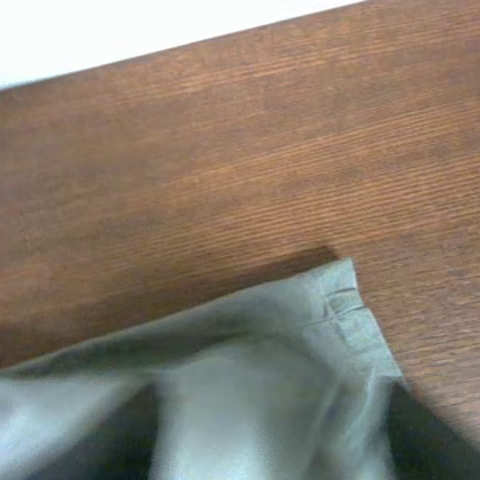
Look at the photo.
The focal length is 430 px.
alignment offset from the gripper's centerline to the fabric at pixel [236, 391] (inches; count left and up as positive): +0.7, -3.3
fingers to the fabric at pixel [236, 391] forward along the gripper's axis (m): 0.088
